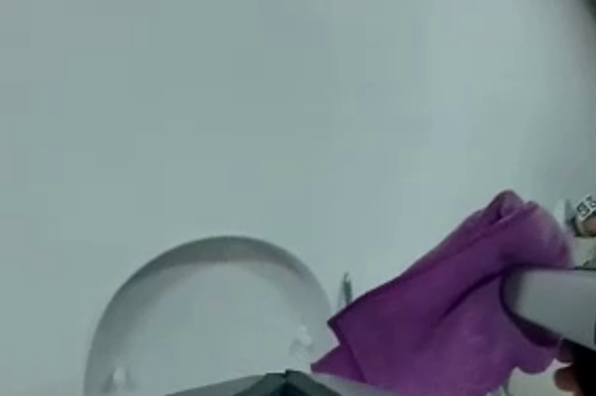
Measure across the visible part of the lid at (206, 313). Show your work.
Real span ≈ 32.8 cm
Endpoints: (93, 339), (321, 288)
Apparent span = √((321 - 93)² + (339 - 288)²) = 234 px
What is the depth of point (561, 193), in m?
1.484
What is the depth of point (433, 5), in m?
0.817
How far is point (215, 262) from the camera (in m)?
0.407
